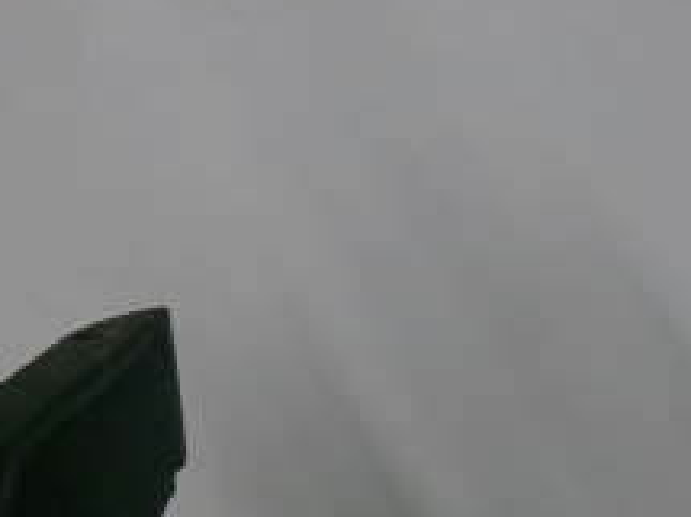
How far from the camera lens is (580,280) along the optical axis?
0.197 metres

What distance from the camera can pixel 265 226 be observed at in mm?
202

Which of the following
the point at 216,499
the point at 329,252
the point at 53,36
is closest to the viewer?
the point at 216,499

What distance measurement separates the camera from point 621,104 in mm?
224

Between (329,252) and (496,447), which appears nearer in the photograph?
(496,447)

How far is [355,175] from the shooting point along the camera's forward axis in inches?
8.23

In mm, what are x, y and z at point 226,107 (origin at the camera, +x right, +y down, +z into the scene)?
(-34, -45, 217)

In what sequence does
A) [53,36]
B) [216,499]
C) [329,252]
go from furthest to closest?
[53,36] > [329,252] > [216,499]

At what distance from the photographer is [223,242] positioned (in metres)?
0.199

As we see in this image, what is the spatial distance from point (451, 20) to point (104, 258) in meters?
0.133

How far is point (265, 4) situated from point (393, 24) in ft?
0.136

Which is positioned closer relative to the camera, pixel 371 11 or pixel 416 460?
pixel 416 460

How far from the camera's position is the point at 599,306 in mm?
194

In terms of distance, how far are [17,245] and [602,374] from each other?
16.1 centimetres

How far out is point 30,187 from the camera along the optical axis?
0.205 m

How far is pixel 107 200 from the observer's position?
0.668 ft

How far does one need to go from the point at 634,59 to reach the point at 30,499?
228mm

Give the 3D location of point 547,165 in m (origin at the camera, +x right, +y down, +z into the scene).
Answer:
(0.063, -0.029, 0.213)

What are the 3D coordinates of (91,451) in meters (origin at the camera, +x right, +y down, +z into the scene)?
(-0.025, 0.019, 0.073)

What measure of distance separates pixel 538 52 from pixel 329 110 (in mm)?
74

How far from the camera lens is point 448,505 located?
17.1 centimetres

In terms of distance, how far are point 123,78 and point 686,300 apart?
179 millimetres

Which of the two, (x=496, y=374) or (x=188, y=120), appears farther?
(x=188, y=120)
